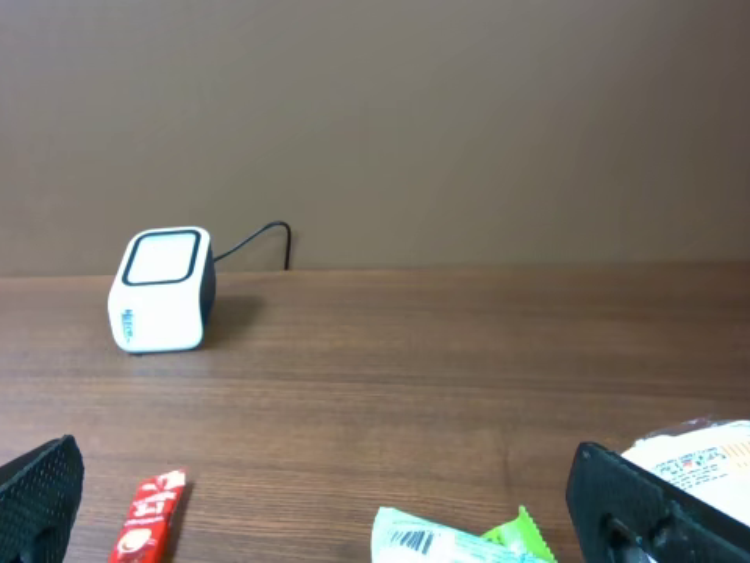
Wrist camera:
Relative move from jaws to the pale green packet at column 411, row 540? A rough figure will do. -> It's 4 cm to the right, 13 cm down and 9 cm forward.
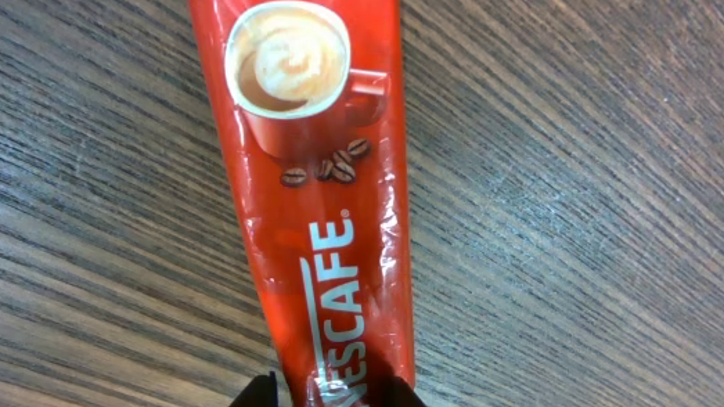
Relative move from jaws to the cup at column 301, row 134? A rough figure will do. -> It's 0 cm to the left, 6 cm up and 1 cm back.
